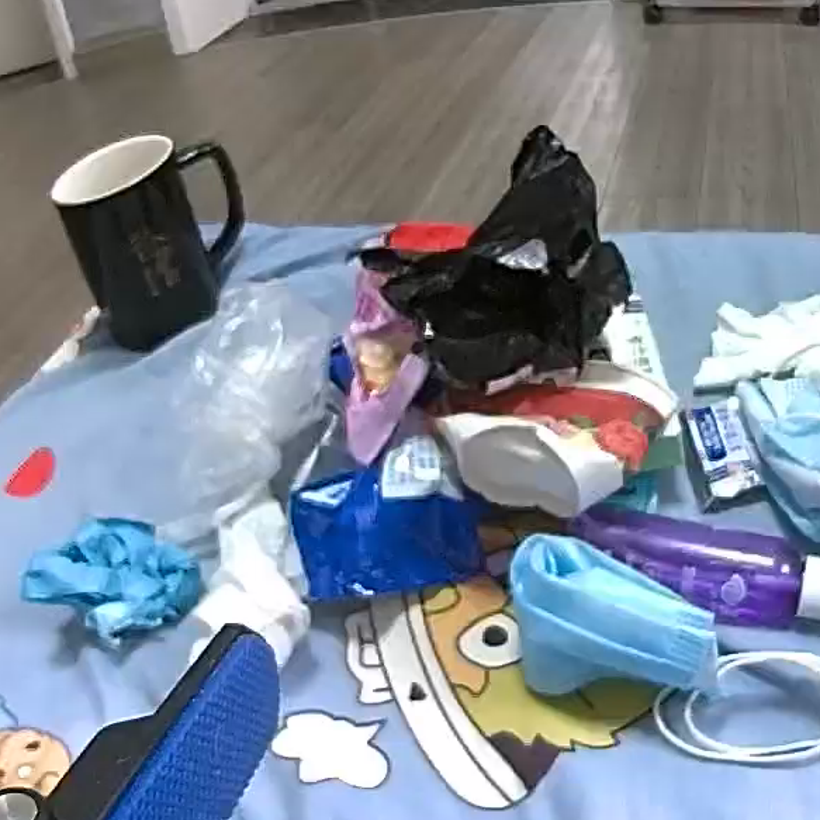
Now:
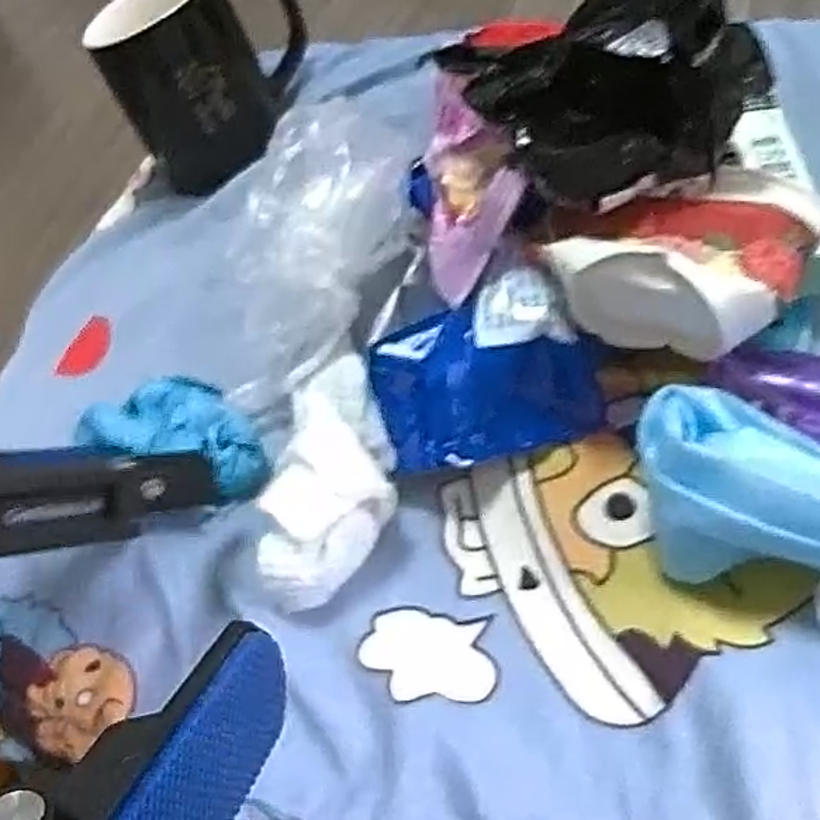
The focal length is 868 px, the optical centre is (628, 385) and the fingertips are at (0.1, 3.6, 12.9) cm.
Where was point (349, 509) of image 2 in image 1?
[269, 622]
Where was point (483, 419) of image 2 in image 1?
[383, 558]
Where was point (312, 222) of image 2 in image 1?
[247, 385]
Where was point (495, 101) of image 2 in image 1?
[408, 299]
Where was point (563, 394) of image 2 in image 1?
[450, 543]
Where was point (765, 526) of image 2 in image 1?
[610, 643]
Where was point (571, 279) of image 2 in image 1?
[461, 447]
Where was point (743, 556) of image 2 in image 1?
[594, 672]
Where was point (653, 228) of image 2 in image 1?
[529, 408]
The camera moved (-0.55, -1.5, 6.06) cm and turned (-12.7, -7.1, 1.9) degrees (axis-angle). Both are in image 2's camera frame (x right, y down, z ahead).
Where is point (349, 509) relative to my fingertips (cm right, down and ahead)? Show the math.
Same point in image 1: (269, 622)
Lens distortion: too large to triangulate
Depth by eye ≈ 24.7 cm
Right of the camera ≈ -8.3 cm
Down from the camera ≈ 3.7 cm
Offset = (right, down, depth) − fingertips = (-8.3, 3.7, 24.7) − (0.1, 3.6, 12.9) = (-8.4, 0.1, 11.8) cm
Between the fingers? no
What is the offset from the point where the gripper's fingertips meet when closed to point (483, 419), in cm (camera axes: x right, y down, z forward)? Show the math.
Same point in image 1: (383, 558)
Lens distortion: too large to triangulate
Depth by eye ≈ 26.9 cm
Right of the camera = (x − centre x) × depth ÷ focal length = (483 − 628) × 26.9 ÷ 868 = -4.5 cm
Down from the camera = (y − centre y) × depth ÷ focal length = (419 − 385) × 26.9 ÷ 868 = 1.1 cm
Offset = (right, down, depth) − fingertips = (-4.5, 1.1, 26.9) − (0.1, 3.6, 12.9) = (-4.6, -2.5, 14.0) cm
Between the fingers? no
